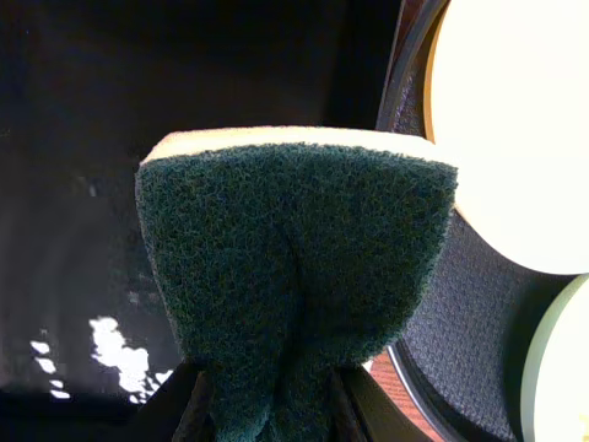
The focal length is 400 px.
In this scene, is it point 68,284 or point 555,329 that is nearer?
point 68,284

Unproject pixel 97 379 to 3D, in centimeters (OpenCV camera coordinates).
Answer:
(-9.5, 7.7, 18.5)

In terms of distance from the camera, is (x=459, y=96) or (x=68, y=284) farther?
(x=459, y=96)

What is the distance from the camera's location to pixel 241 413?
0.085m

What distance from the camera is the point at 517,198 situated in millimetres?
228

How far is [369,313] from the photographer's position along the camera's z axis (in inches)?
3.13

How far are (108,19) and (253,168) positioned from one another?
14.9cm

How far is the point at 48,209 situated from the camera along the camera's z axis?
0.560 feet

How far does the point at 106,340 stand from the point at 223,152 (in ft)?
0.511

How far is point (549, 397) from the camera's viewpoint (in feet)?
0.757

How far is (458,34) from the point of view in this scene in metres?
0.202

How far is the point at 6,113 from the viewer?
0.530ft

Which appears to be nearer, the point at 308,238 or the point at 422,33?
the point at 308,238

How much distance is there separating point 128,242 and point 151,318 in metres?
0.039

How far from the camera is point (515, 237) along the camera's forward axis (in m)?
0.225

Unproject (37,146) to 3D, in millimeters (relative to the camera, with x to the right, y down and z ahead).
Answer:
(-113, -33, 166)

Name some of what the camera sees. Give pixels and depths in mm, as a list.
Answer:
- sponge (296, 284): 79 mm

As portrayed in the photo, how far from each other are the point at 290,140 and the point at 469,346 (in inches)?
8.40
